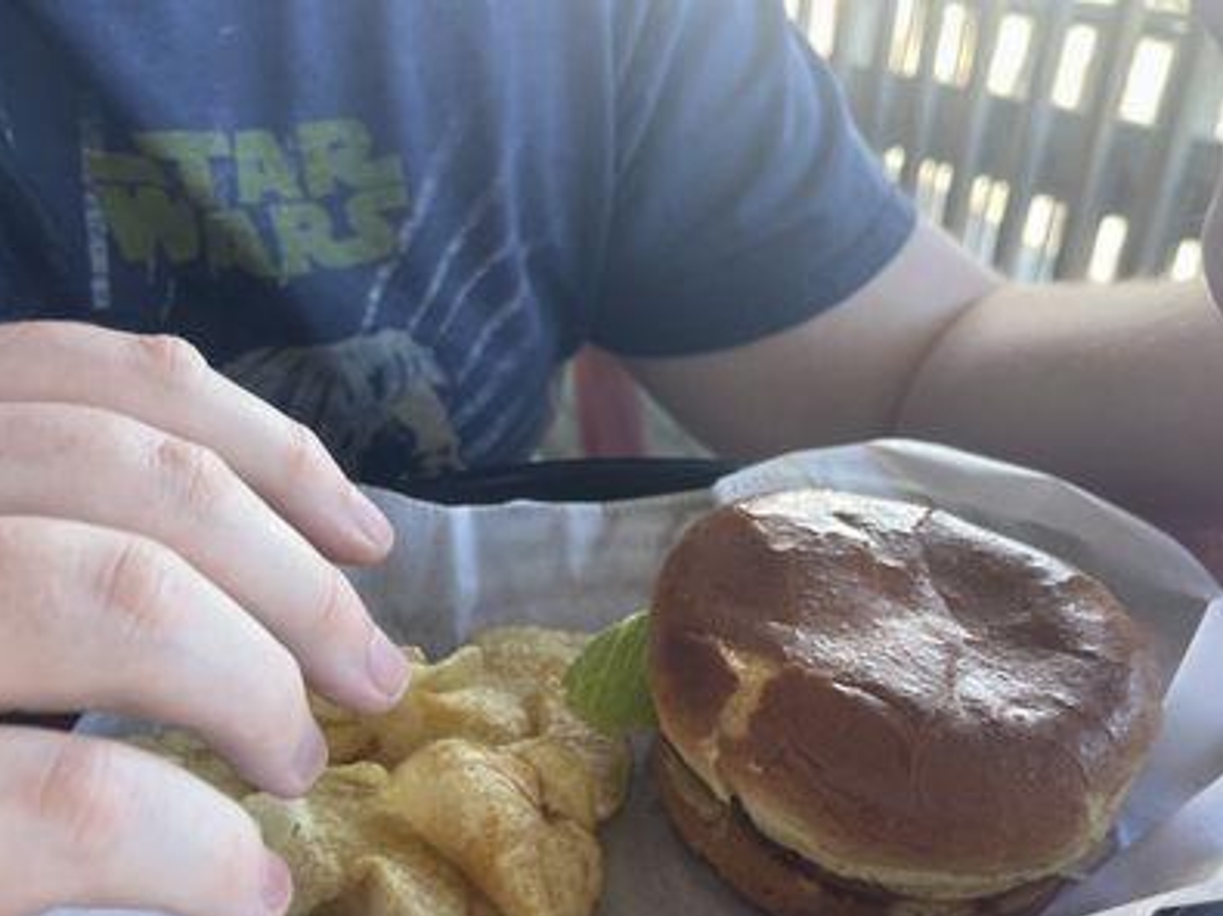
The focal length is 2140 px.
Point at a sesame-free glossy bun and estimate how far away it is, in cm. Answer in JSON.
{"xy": [902, 691], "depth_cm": 44.4}
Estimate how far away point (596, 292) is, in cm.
64.2
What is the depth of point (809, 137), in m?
0.61
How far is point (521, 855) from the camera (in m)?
0.45
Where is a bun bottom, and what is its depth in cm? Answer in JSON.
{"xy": [818, 886], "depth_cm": 45.0}
